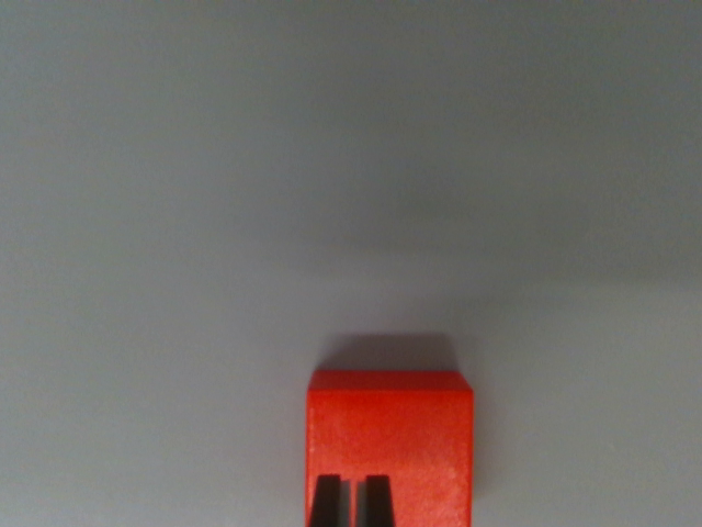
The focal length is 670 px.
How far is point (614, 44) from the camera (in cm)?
18.7
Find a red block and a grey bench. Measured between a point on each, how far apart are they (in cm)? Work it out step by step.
Red block: at (391, 439), depth ~ 17.5 cm
Grey bench: at (219, 220), depth ~ 19.0 cm
Gap in the image plane ~ 7.5 cm
Depth gap = 19.0 - 17.5 = 1.5 cm
Distance = sqrt(gap in the image plane**2 + depth gap**2) = sqrt(7.5**2 + 1.5**2) = 7.6 cm
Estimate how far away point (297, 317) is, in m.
0.193
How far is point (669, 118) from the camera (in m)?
0.189
